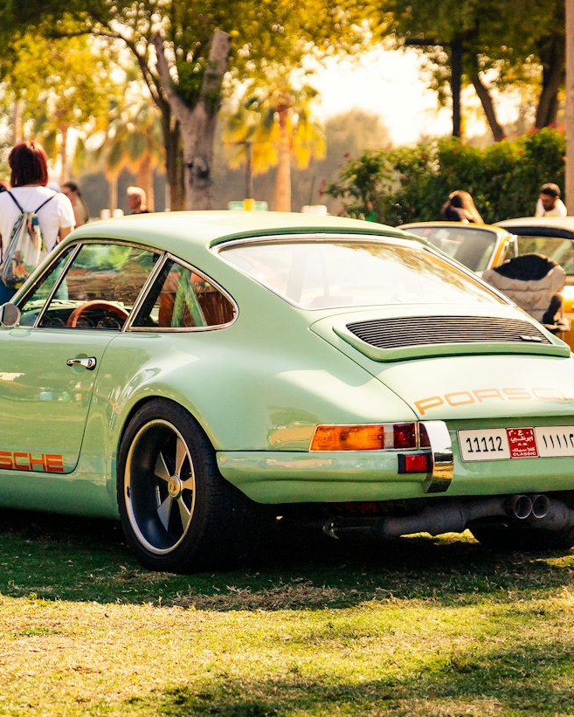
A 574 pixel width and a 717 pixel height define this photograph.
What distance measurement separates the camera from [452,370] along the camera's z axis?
258 inches

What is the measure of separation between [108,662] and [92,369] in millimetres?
2185

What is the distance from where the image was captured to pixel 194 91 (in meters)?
40.5

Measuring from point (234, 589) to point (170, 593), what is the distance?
0.78ft

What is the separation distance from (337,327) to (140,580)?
1.22 meters

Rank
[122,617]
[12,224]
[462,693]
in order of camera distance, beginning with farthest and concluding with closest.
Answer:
[12,224] > [122,617] > [462,693]

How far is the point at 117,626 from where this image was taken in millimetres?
5752

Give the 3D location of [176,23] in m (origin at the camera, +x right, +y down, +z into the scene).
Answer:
(-2.68, -8.18, 42.14)

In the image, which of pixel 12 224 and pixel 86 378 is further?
pixel 12 224

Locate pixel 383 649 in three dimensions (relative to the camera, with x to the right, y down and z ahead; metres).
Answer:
(0.30, 0.89, 5.40)

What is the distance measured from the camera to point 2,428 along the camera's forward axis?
7.67 meters

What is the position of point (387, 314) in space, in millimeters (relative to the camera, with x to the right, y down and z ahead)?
(391, -170, 6800)

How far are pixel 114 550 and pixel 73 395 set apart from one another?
0.71 m

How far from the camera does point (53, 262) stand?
7.97m

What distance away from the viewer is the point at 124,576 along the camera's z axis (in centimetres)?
674

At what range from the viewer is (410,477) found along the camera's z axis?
624 cm

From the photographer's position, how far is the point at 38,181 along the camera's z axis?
1079 centimetres

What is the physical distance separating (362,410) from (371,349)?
34cm

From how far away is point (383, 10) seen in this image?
37.8 meters

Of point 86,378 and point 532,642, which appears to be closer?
point 532,642

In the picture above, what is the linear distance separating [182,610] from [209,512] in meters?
0.53

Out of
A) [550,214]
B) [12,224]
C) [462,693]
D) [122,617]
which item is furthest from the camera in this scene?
[550,214]

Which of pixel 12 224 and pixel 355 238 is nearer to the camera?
pixel 355 238
